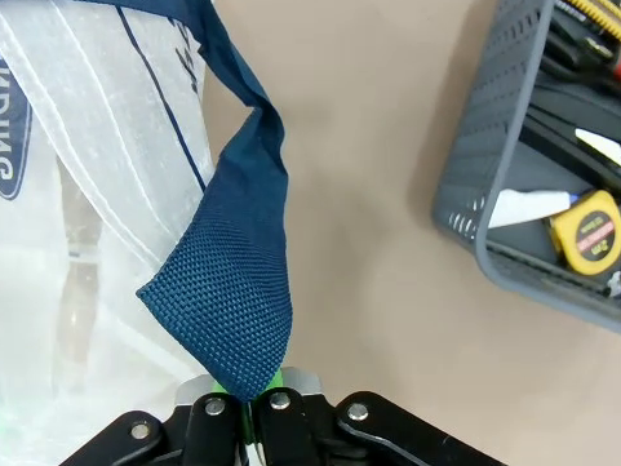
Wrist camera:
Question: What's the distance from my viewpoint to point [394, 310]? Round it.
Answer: approx. 35cm

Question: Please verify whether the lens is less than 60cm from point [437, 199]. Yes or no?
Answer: yes

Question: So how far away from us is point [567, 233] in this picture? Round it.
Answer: approx. 31cm

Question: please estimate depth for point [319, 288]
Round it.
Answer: approx. 35cm

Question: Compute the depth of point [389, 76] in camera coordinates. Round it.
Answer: approx. 33cm

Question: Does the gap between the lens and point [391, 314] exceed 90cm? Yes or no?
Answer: no

